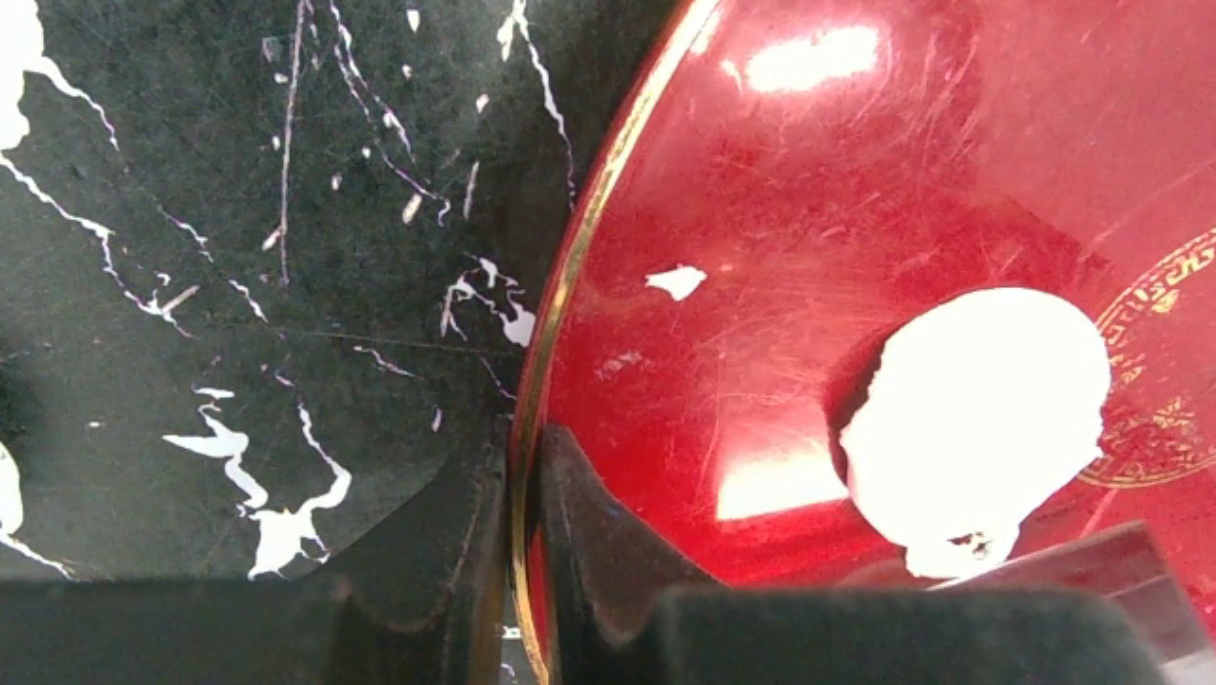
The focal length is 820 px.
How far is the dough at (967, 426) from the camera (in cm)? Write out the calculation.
Real span ≈ 5.8 cm
Edges: (876, 527), (1074, 308)
Span in the image = √((1074 − 876)² + (527 − 308)²) = 295 px
Depth = focal length × real span / span in the image = 820 × 5.8 / 295 = 16.1 cm
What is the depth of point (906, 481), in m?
0.17
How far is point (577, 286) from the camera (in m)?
0.13
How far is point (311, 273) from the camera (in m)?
0.13
